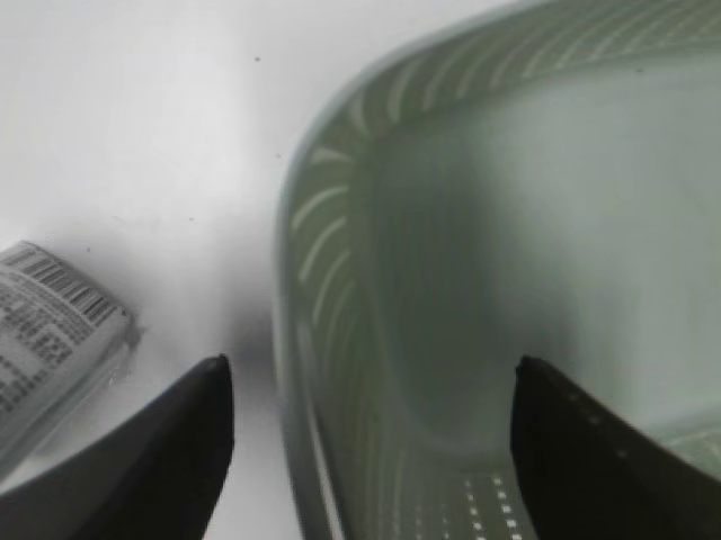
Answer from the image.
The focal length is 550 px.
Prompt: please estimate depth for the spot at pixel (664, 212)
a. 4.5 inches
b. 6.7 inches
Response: b

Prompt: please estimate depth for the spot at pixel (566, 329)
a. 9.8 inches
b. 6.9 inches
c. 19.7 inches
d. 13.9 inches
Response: b

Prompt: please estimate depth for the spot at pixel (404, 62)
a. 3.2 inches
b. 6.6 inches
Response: b

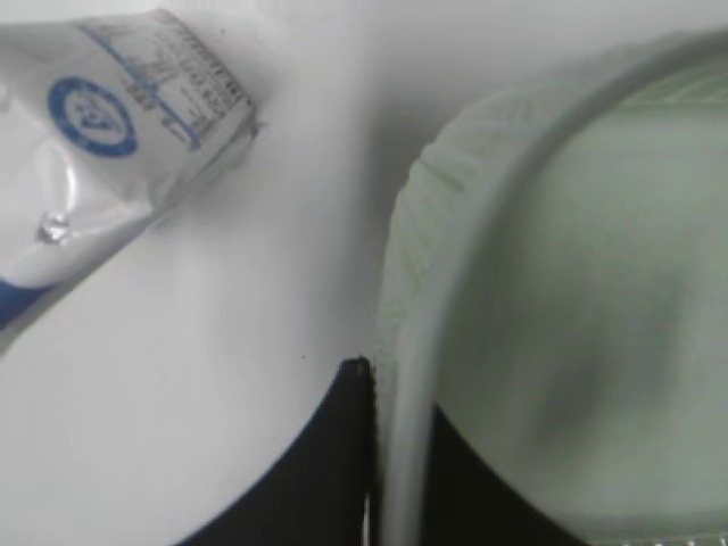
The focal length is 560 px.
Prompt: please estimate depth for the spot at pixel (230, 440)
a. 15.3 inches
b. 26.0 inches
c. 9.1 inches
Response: c

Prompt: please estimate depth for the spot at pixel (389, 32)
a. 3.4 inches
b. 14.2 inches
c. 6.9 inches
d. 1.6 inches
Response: c

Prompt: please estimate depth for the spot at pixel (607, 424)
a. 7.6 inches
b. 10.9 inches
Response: a

